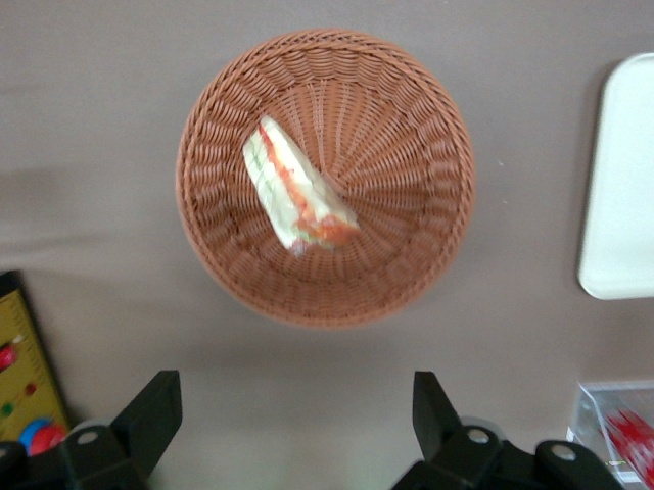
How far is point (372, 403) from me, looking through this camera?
53.0 cm
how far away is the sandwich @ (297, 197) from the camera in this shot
33.6 cm
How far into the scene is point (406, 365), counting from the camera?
51.2 cm
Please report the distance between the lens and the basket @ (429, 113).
37.8 cm
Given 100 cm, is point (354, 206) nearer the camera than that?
yes
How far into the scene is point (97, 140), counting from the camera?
42.5 cm
